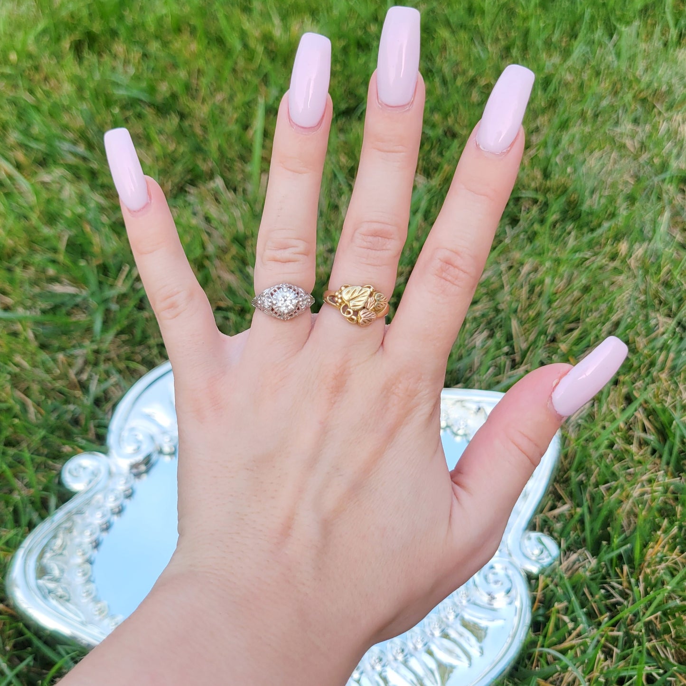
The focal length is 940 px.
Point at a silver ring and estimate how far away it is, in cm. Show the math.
Pixel: (283, 301)
Edges: (252, 302), (314, 300)
Apparent size = sqrt((314 - 252)^2 + (302 - 300)^2) = 62 px
Physical size: about 1.8 cm
Distance from the camera = focal length * physical size / apparent size = 940 * 1.8 / 62 = 27.3 cm
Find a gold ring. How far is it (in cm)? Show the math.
Pixel: (358, 303)
Edges: (324, 296), (388, 310)
Apparent size = sqrt((388 - 324)^2 + (310 - 296)^2) = 66 px
Physical size: about 1.9 cm
Distance from the camera = focal length * physical size / apparent size = 940 * 1.9 / 66 = 27.1 cm
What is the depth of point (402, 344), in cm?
27.7
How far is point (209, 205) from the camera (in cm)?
37.7
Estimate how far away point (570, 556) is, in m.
0.313
